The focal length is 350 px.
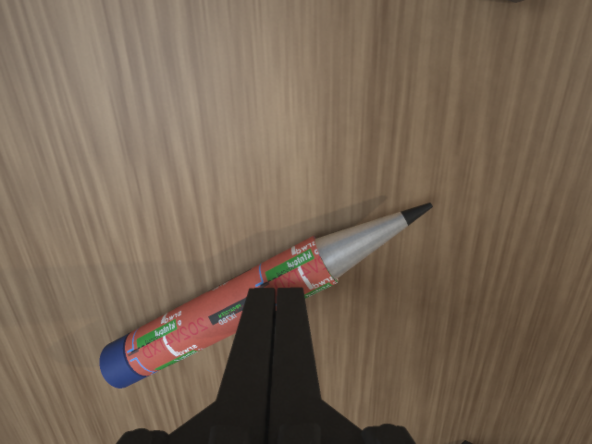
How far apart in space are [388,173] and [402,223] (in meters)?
0.018

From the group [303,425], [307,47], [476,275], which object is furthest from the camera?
[476,275]

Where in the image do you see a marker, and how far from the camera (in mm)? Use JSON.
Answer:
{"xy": [228, 299], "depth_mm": 116}

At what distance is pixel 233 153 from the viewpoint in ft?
0.364

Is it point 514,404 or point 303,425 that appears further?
point 514,404

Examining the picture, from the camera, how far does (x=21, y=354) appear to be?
14.1 cm

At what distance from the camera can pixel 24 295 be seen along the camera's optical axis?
0.426ft

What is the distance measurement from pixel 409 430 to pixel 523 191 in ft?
0.402

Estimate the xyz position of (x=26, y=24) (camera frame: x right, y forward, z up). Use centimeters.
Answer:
(-7.4, 9.5, 5.4)

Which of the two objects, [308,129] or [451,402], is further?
[451,402]

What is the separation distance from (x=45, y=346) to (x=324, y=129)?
138 millimetres

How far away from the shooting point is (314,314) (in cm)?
13.8

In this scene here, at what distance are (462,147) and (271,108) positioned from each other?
0.063 meters

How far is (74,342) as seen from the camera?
139 mm

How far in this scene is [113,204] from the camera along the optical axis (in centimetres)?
11.7

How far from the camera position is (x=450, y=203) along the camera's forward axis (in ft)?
0.395

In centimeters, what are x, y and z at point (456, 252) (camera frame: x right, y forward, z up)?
(5.9, 12.8, -1.1)

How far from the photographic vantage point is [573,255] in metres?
0.131
